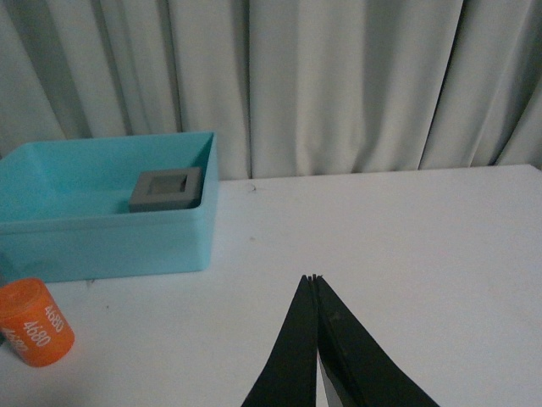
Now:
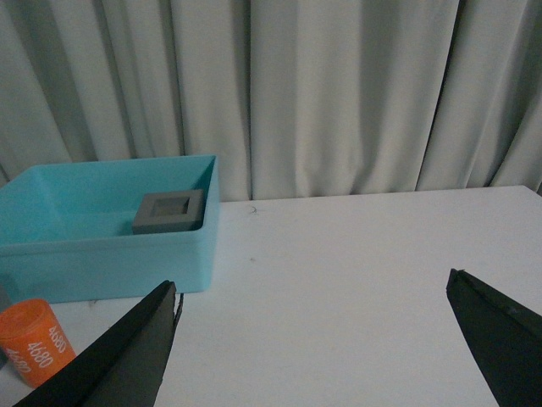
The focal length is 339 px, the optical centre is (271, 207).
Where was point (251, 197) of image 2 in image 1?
[250, 176]
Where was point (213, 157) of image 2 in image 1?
[212, 134]
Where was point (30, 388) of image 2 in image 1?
[29, 367]
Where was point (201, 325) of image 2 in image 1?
[200, 304]
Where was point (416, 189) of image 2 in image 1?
[419, 167]
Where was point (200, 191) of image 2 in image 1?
[198, 168]
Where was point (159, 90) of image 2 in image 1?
[155, 62]
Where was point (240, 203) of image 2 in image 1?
[240, 181]
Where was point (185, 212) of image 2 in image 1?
[182, 190]
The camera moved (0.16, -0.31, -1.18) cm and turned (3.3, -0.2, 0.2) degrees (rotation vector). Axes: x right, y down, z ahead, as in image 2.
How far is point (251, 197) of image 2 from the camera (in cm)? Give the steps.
Same point in image 1: (250, 176)
Lens distortion: small
Corrected for the turn = (250, 176) rotated by (-3.3, 0.2, -0.2) degrees = (251, 196)
Disparity in y = 196 − 197 = -1 px, too small to triangulate
Depth by eye ≈ 65.6 cm
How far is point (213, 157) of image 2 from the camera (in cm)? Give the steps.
Same point in image 1: (212, 134)
Lens distortion: small
Corrected for the turn = (212, 134) rotated by (-3.3, 0.2, -0.2) degrees = (214, 154)
Disparity in y = 154 − 157 = -3 px, too small to triangulate
Depth by eye ≈ 58.0 cm
